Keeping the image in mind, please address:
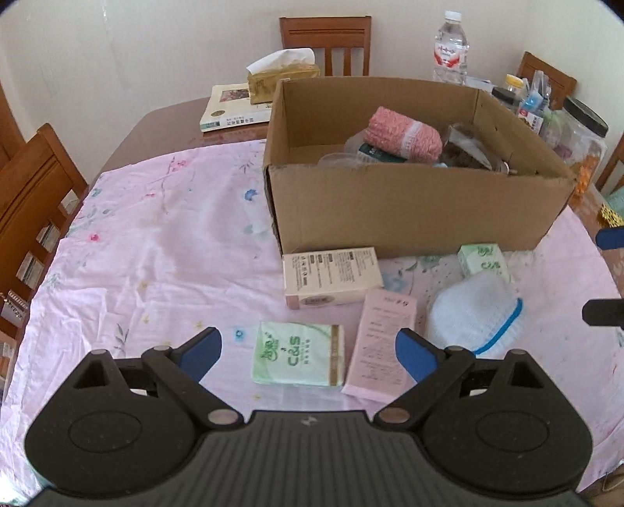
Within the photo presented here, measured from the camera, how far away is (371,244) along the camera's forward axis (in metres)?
0.247

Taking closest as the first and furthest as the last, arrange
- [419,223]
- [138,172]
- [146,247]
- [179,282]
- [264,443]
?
[264,443]
[419,223]
[179,282]
[146,247]
[138,172]

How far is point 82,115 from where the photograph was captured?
107.8 centimetres

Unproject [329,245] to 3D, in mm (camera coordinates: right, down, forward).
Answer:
(18, -14, 247)

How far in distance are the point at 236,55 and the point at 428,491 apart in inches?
55.75

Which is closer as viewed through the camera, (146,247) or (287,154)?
(146,247)

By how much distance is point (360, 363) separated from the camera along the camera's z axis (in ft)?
0.588

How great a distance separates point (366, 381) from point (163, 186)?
34.6cm

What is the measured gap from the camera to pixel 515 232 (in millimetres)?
236

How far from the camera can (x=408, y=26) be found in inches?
36.17

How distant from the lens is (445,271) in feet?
0.835

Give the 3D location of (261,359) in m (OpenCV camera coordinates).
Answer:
(-0.033, 0.068, 0.194)

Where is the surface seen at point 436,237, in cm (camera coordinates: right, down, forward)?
(11.4, -2.2, 24.1)

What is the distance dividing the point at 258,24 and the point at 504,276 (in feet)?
4.264

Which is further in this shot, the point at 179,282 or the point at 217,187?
the point at 217,187

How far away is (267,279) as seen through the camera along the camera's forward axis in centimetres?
25.7

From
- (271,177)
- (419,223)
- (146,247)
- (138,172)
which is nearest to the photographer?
(271,177)

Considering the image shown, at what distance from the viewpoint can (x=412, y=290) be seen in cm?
24.5

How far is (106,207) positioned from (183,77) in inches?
43.58

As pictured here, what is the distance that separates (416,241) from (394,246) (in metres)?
0.021

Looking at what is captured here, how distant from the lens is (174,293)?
0.251 metres

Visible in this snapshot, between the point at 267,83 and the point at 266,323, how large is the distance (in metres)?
0.427

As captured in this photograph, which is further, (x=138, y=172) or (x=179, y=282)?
(x=138, y=172)
